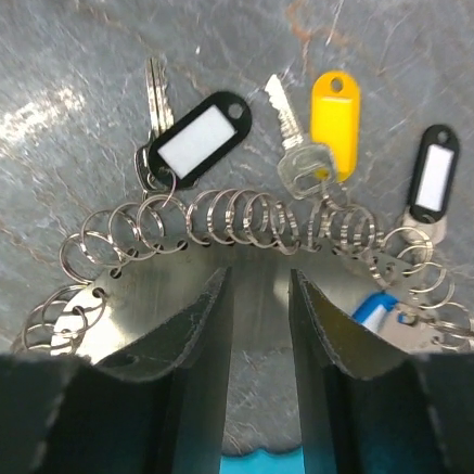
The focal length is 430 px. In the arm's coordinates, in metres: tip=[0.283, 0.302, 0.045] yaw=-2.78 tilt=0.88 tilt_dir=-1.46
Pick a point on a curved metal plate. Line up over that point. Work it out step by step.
Curved metal plate: pixel (127, 297)
Spot straight below the gripper: (240, 269)
Error right in the picture ~ -0.045 m
Error up in the picture ~ -0.010 m
Picture right, in the arm's axes = (cos(yaw), sin(yaw)) = (cos(-2.78), sin(-2.78)) = (-0.935, -0.354)
Picture up, in the arm's axes = (-sin(yaw), cos(yaw)) = (0.354, -0.935)
Move = error right * picture right + error up * picture up = -0.045 * (-0.935, -0.354) + (-0.010) * (0.354, -0.935) = (0.039, 0.025) m
Goal = tip + move = (0.283, 0.302) + (0.039, 0.025) = (0.322, 0.327) m
Distance to move = sqrt(0.039**2 + 0.025**2) = 0.046 m
Lined up before moving (within 0.02 m)? 0.046 >= 0.02, so no
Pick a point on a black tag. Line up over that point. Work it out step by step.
Black tag: pixel (192, 138)
Spot straight below the gripper: (240, 269)
Error right in the picture ~ -0.020 m
Error up in the picture ~ 0.054 m
Picture right, in the arm's axes = (cos(yaw), sin(yaw)) = (cos(-2.78), sin(-2.78)) = (-0.935, -0.354)
Picture up, in the arm's axes = (-sin(yaw), cos(yaw)) = (0.354, -0.935)
Move = error right * picture right + error up * picture up = -0.020 * (-0.935, -0.354) + 0.054 * (0.354, -0.935) = (0.038, -0.043) m
Goal = tip + move = (0.283, 0.302) + (0.038, -0.043) = (0.321, 0.259) m
Distance to move = sqrt(0.038**2 + (-0.043)**2) = 0.057 m
Lined up before moving (within 0.02 m)? 0.057 >= 0.02, so no
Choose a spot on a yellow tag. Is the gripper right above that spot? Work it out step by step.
Yellow tag: pixel (334, 117)
Spot straight below the gripper: (240, 269)
Error right in the picture ~ 0.041 m
Error up in the picture ~ 0.065 m
Picture right, in the arm's axes = (cos(yaw), sin(yaw)) = (cos(-2.78), sin(-2.78)) = (-0.935, -0.354)
Picture up, in the arm's axes = (-sin(yaw), cos(yaw)) = (0.354, -0.935)
Move = error right * picture right + error up * picture up = 0.041 * (-0.935, -0.354) + 0.065 * (0.354, -0.935) = (-0.015, -0.075) m
Goal = tip + move = (0.283, 0.302) + (-0.015, -0.075) = (0.268, 0.227) m
Distance to move = sqrt((-0.015)**2 + (-0.075)**2) = 0.076 m
Lined up (within 0.02 m)? 0.076 >= 0.02, so no
